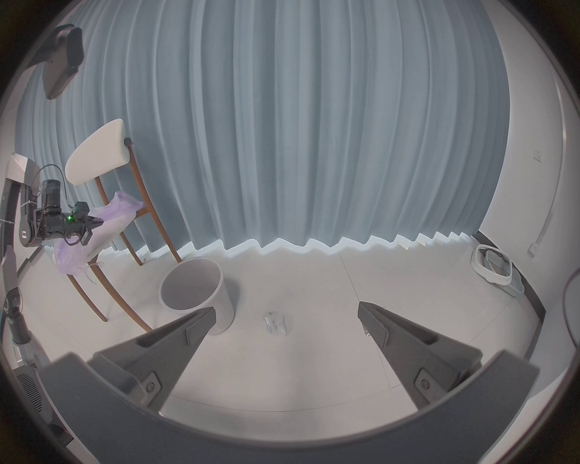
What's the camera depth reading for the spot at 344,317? 56.6 centimetres.
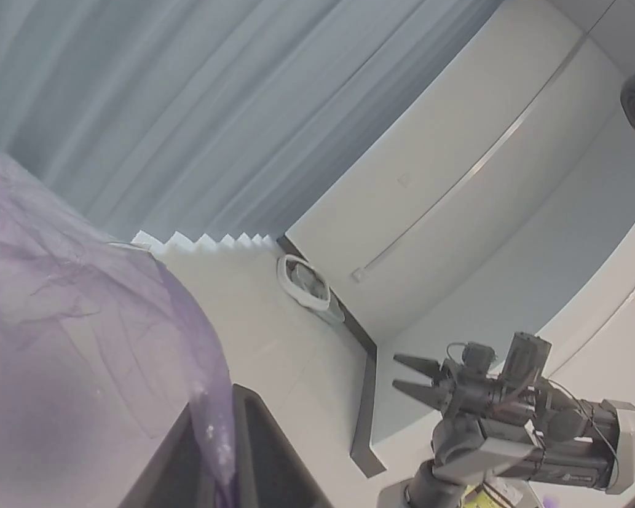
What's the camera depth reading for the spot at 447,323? 177.7 centimetres.
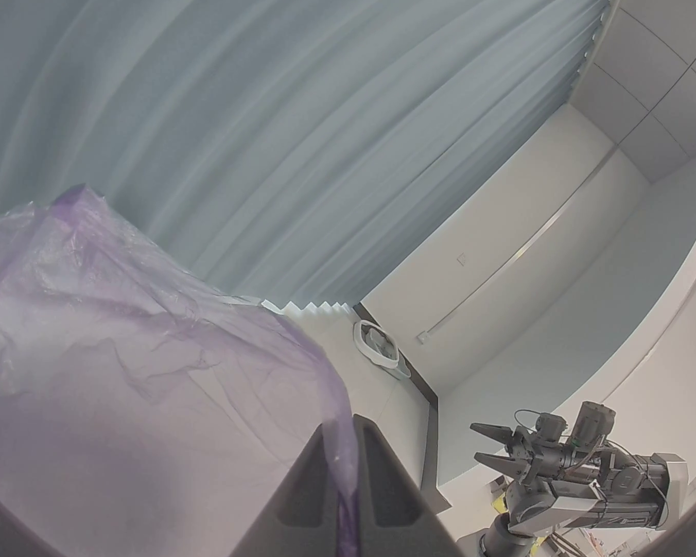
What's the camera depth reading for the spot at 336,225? 102.3 centimetres.
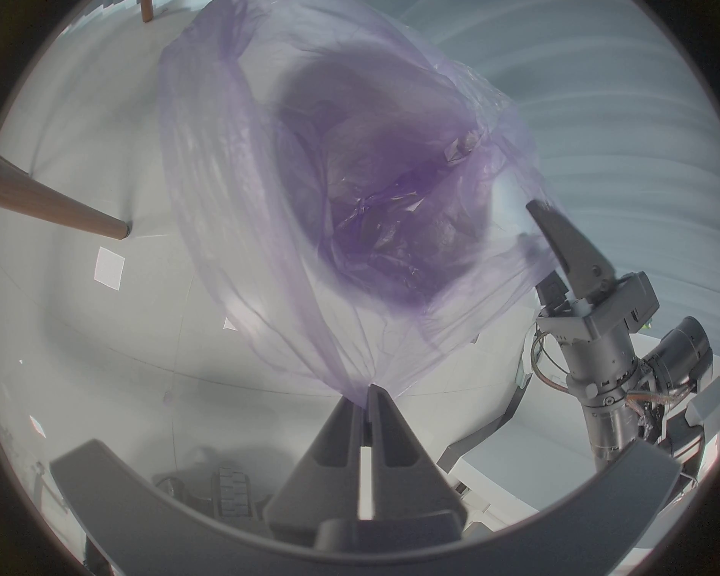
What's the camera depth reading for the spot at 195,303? 25.6 centimetres.
